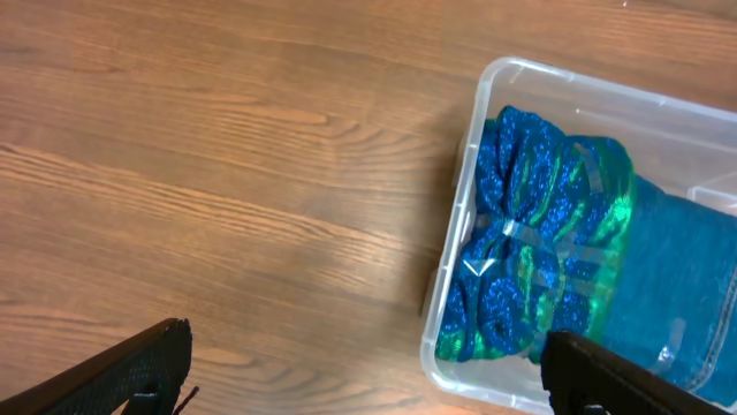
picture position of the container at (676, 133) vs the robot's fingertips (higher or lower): higher
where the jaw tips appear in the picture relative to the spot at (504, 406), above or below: above
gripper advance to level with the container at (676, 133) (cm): 27.9
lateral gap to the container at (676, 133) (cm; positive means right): 29.2
